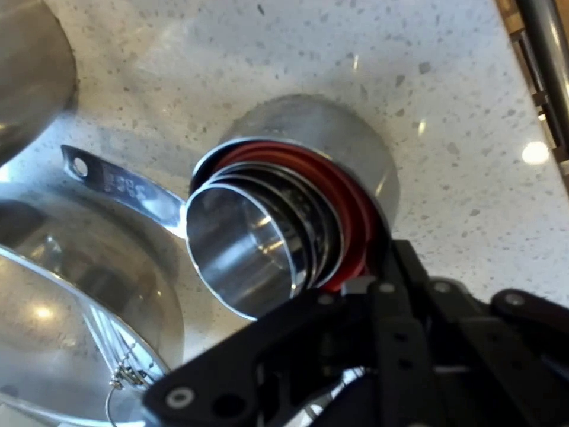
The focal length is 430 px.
### I need to know which is nearer the camera, the pot at (360,139) or the wide metal bowl at (13,332).
the pot

### Give me the depth of the point at (239,50).
approximately 17.7cm

### Quick one: depth of the point at (272,170)?
approximately 15.5cm

### Work out whether the point at (157,156) or the point at (42,290) is the more distant one.
the point at (42,290)

### What is the depth value of the point at (48,272)?
approximately 18.4cm

### Which is nearest the camera out of the point at (104,344) and the point at (10,330)?
the point at (104,344)

### How distant is the pot at (360,139) from the wide metal bowl at (13,332)?
approximately 27.9cm

